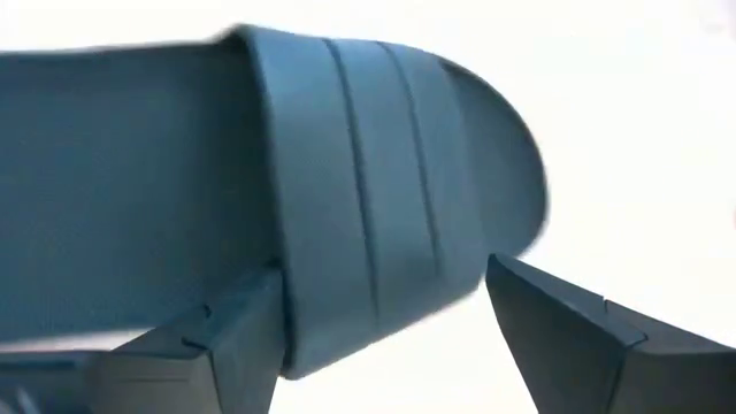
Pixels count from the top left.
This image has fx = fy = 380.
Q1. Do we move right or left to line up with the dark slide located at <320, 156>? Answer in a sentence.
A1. Measured against the claw, the dark slide located at <320, 156> lies left.

